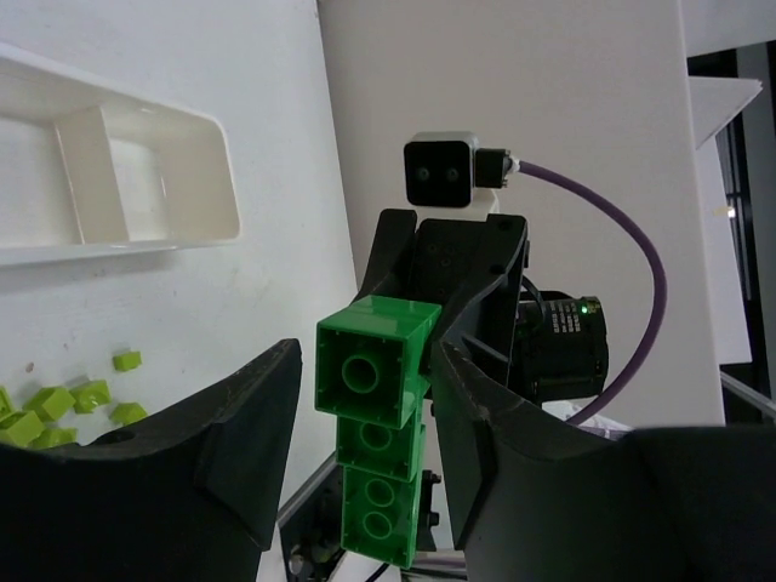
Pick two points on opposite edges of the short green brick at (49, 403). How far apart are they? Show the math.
Physical size ≈ 1.8 cm
Opposite edges: (38, 392), (61, 415)
Apparent size = √((61 − 38)² + (415 − 392)²) = 33 px
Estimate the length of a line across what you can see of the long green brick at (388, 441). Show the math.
Physical size ≈ 3.3 cm
Opposite edges: (338, 439), (420, 443)
Apparent size = √((420 − 338)² + (443 − 439)²) = 82 px
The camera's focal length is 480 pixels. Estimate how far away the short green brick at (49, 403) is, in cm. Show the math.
Depth = focal length × physical size / apparent size = 480 × 1.8 / 33 = 26.2 cm
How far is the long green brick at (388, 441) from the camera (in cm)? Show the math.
Depth = focal length × physical size / apparent size = 480 × 3.3 / 82 = 19.3 cm
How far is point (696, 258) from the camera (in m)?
0.72
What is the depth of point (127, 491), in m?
0.05
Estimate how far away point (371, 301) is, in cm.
19.2
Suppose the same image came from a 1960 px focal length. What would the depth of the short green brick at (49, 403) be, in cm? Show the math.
Depth = focal length × physical size / apparent size = 1960 × 1.8 / 33 = 106.9 cm
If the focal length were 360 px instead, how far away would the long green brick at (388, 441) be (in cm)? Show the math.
Depth = focal length × physical size / apparent size = 360 × 3.3 / 82 = 14.5 cm
